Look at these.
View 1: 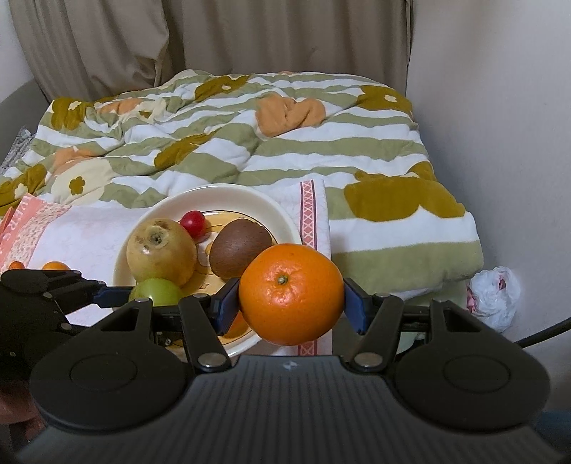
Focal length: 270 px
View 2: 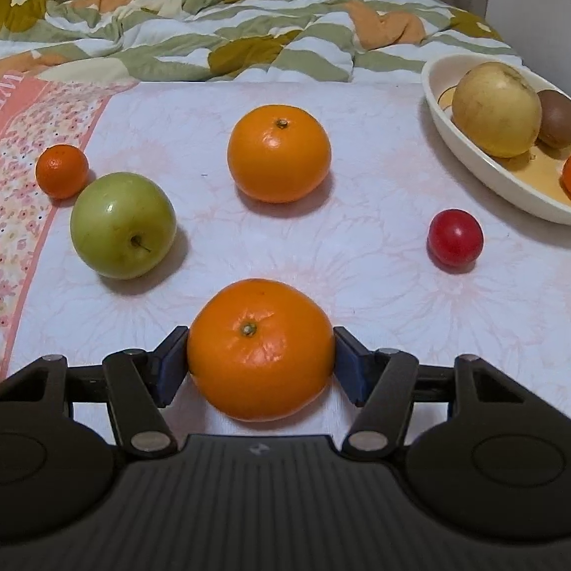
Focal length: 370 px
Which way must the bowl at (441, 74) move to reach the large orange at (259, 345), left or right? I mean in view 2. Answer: left
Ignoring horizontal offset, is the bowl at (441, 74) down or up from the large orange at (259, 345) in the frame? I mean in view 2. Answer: up
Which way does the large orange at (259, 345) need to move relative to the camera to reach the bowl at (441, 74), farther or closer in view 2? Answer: farther
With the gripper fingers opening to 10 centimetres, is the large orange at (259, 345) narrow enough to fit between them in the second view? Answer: Yep
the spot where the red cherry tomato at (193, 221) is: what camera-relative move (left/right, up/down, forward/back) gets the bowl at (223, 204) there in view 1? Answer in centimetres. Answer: left by 2.7 / down by 2.0 / back by 2.7
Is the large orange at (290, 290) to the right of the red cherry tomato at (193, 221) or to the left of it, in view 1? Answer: right
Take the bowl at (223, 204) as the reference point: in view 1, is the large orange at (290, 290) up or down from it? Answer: down
